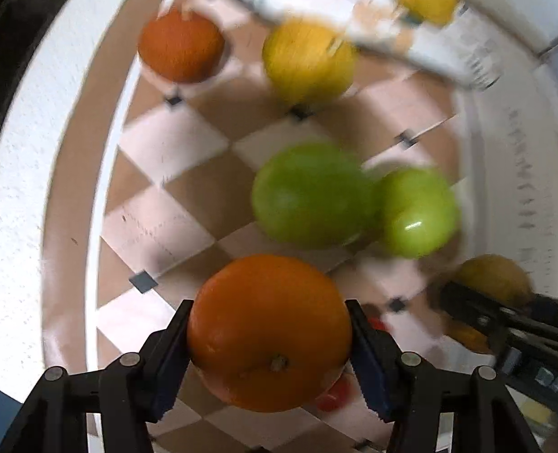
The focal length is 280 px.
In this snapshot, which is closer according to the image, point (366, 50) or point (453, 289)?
point (453, 289)

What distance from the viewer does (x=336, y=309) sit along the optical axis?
0.089 m

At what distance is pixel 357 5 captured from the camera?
7.32 inches

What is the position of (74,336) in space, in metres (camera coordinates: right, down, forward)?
(-0.140, 0.075, 0.143)

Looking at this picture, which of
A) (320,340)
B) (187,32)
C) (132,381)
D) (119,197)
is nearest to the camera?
(132,381)

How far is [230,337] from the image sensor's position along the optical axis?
0.259 ft

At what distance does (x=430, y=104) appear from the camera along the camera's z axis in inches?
7.67

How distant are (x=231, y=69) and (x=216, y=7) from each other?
0.073 meters

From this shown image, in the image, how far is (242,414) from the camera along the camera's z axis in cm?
15.6

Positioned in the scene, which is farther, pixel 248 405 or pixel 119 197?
pixel 119 197

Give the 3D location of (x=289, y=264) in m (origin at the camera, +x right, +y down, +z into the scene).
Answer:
(0.004, 0.013, 0.094)

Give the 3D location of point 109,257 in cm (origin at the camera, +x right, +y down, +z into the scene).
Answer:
(-10.7, 1.9, 15.2)

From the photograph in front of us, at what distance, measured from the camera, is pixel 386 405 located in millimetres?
61

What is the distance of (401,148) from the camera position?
18.6 cm

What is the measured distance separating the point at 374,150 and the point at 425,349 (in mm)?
154

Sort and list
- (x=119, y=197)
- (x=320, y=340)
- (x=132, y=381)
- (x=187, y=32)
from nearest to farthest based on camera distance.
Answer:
(x=132, y=381)
(x=320, y=340)
(x=187, y=32)
(x=119, y=197)

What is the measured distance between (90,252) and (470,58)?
0.368 metres

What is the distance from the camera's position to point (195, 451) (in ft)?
0.487

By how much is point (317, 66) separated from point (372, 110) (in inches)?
2.90

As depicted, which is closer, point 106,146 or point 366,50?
point 106,146

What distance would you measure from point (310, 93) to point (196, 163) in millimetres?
80

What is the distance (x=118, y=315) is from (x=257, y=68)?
192 mm

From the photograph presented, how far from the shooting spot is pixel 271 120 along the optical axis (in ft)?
0.567
